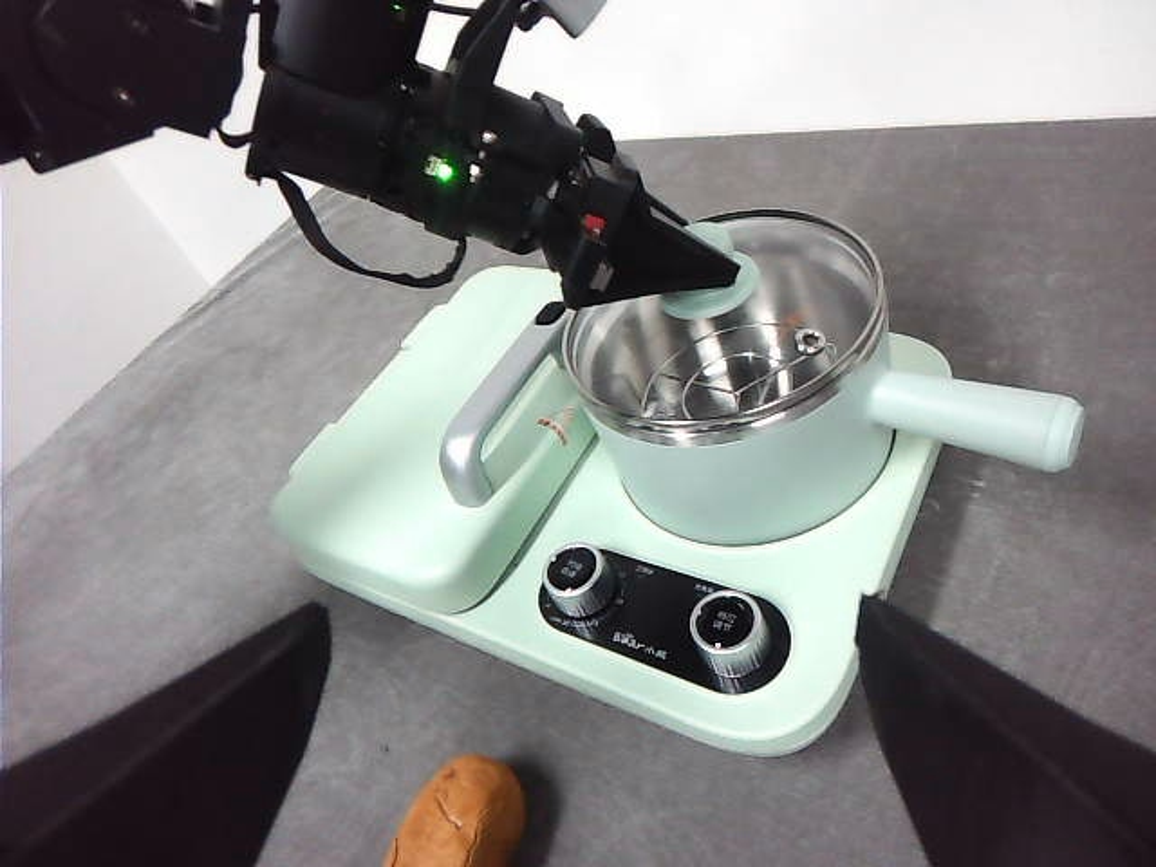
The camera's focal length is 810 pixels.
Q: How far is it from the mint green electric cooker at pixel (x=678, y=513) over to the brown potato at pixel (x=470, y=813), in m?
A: 0.171 m.
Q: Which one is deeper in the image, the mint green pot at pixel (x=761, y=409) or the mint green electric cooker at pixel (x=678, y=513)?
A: The mint green electric cooker.
